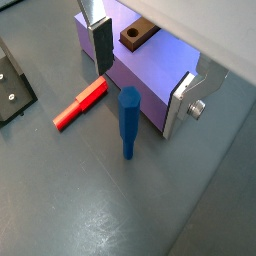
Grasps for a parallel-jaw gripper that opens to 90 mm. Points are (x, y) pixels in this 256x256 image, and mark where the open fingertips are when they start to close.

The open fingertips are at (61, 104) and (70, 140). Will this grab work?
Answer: Yes

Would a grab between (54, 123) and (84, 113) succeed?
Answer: No

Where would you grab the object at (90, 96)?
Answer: [[69, 100], [97, 115]]

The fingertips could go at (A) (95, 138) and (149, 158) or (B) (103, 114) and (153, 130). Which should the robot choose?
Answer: B

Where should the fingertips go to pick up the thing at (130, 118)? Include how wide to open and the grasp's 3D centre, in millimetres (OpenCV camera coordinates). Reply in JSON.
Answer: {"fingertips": [[108, 119], [147, 121]], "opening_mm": 44, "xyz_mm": [4, -6, 177]}

